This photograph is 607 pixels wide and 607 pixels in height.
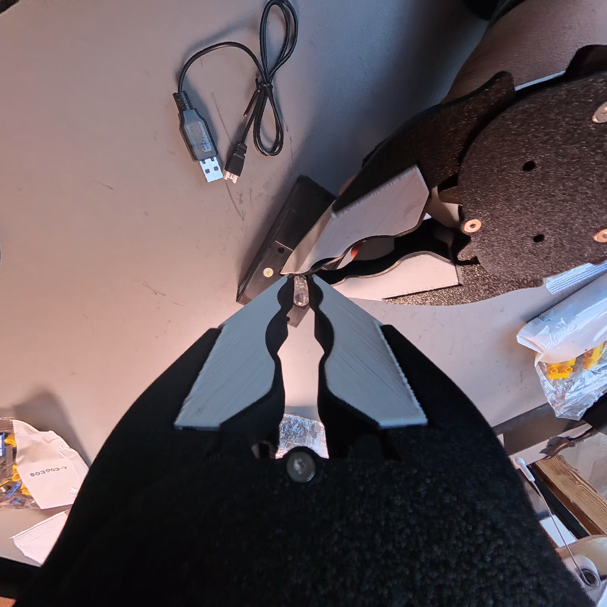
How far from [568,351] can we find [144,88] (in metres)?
0.447

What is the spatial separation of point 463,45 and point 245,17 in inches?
5.47

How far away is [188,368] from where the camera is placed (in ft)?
0.259

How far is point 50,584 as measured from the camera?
1.60 inches

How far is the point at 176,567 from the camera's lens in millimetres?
40

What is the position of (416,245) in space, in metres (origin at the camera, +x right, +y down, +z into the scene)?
(0.058, -0.030, 0.130)

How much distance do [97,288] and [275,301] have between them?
174 millimetres

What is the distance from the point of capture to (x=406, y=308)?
25.9 centimetres

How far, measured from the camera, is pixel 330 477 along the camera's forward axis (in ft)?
0.165

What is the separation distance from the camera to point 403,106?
17.6 centimetres

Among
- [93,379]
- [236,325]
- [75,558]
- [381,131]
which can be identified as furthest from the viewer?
[93,379]

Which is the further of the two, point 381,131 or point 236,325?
point 381,131

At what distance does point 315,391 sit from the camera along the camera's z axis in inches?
11.55

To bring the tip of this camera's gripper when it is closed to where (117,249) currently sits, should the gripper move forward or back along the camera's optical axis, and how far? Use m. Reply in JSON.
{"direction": "forward", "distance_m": 0.036}

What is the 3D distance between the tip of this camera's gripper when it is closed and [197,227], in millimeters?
98

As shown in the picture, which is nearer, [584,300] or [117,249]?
[117,249]

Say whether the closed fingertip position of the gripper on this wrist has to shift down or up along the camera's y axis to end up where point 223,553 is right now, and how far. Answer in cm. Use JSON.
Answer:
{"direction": "down", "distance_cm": 5.5}

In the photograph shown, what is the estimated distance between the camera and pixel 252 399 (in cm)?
6.9

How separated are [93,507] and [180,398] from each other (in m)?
0.025

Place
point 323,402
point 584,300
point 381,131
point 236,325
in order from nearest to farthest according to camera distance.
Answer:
1. point 323,402
2. point 236,325
3. point 381,131
4. point 584,300

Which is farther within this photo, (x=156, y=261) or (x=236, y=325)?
(x=156, y=261)

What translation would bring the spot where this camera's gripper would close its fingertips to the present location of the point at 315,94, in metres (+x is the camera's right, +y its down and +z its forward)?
(0.008, -0.121, 0.013)

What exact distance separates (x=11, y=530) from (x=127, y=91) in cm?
51.0

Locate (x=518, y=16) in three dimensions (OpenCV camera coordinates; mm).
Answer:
(84, -113, 100)

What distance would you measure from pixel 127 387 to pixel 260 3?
308 millimetres

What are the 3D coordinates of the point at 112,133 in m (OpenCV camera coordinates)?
(-0.118, -0.105, 0.158)

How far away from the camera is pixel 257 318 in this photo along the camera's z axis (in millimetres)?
100
